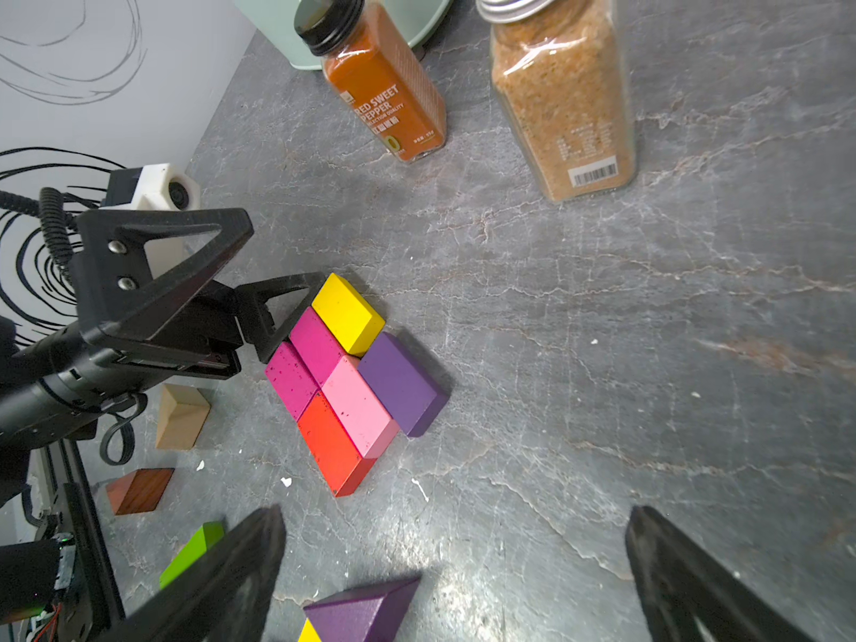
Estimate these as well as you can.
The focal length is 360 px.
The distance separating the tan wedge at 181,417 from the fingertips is 12.8 inches.
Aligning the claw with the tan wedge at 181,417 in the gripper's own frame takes 9.5 inches left and 4.9 inches down.
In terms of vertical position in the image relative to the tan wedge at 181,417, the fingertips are further down.
